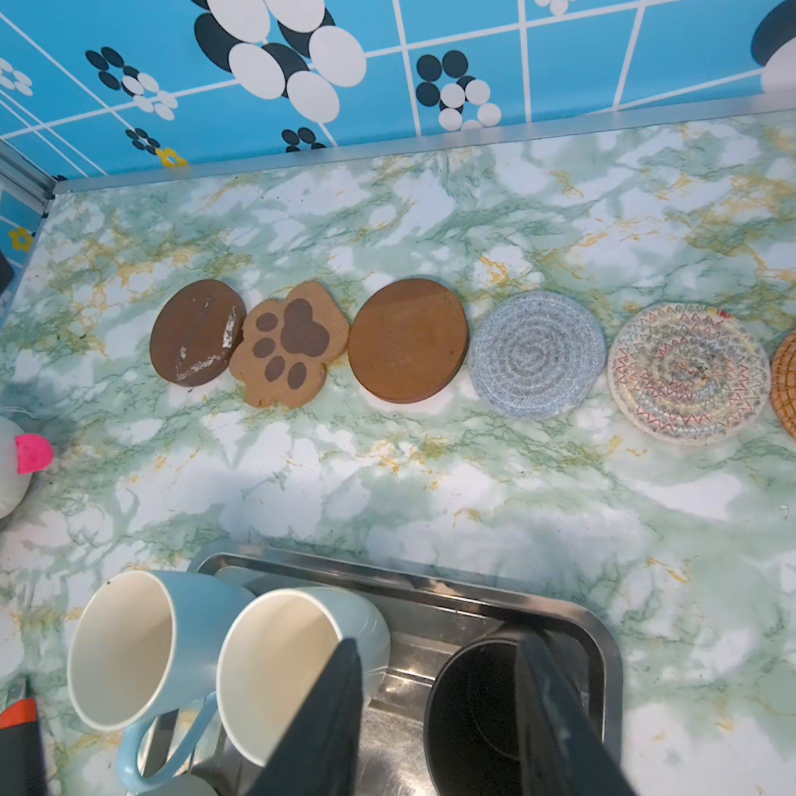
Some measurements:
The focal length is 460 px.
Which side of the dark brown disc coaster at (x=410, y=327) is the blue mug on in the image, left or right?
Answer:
left
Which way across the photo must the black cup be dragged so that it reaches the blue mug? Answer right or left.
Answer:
left
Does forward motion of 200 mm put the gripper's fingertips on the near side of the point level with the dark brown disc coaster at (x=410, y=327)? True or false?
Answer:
true
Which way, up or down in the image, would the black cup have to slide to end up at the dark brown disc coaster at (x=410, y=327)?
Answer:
up
